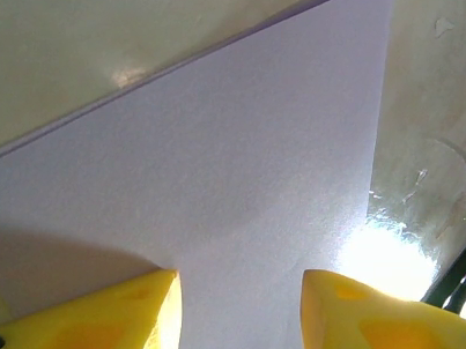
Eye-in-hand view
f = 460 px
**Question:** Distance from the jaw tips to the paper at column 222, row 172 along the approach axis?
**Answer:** 8 mm

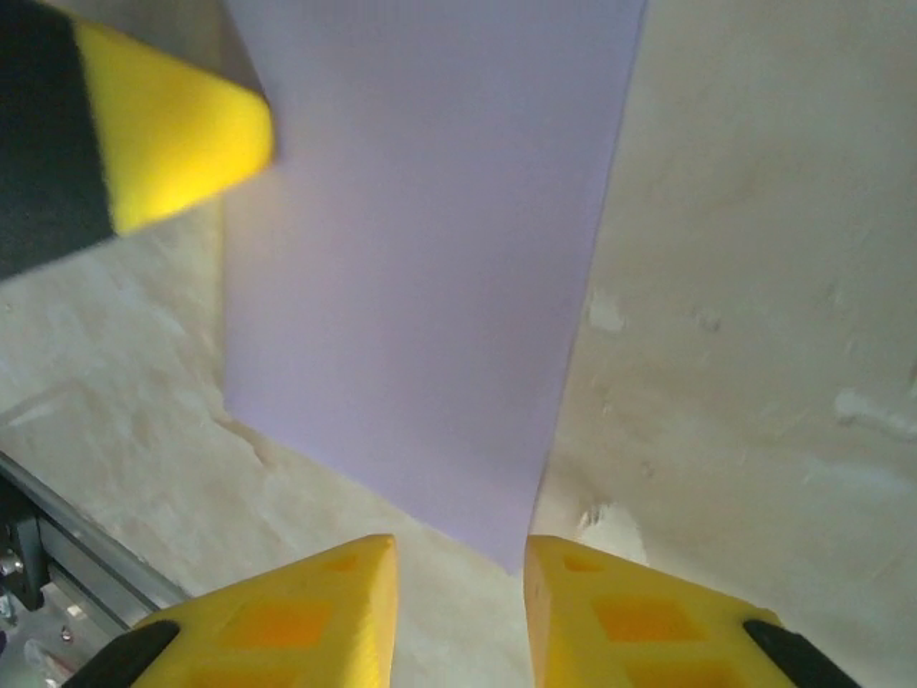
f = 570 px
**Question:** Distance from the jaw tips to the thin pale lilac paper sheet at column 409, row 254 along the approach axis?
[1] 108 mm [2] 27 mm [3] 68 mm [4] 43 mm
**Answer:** 4

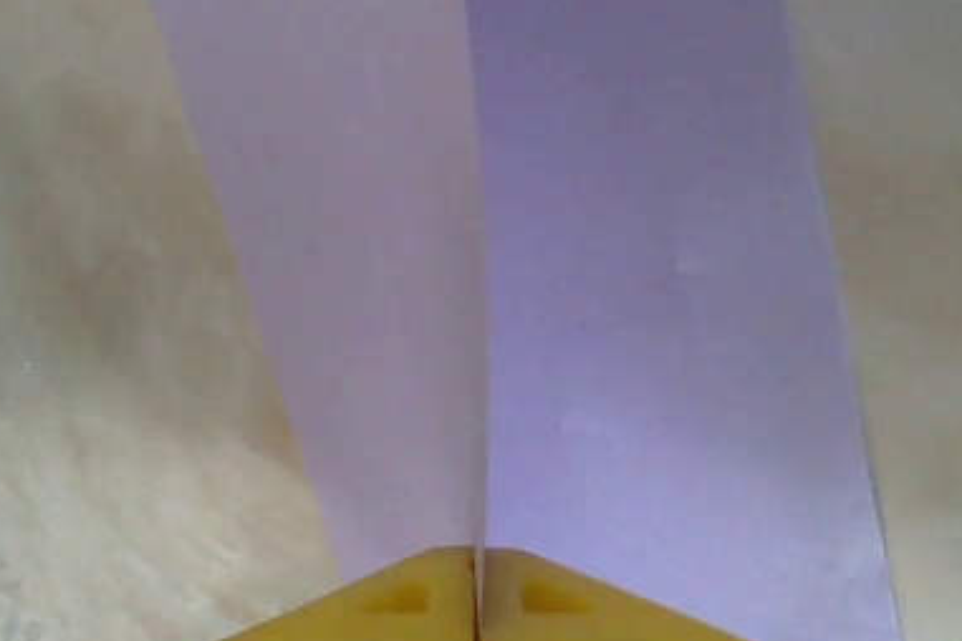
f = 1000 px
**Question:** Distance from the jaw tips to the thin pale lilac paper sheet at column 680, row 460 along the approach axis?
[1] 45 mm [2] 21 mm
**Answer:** 2

